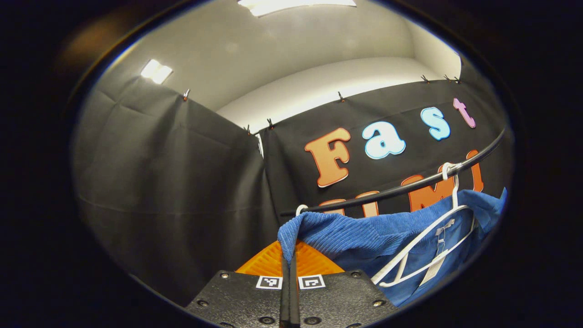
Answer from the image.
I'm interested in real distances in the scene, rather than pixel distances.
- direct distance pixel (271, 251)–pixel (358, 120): 83.8 centimetres
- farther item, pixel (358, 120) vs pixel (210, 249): pixel (358, 120)
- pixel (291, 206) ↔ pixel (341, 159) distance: 40.2 centimetres
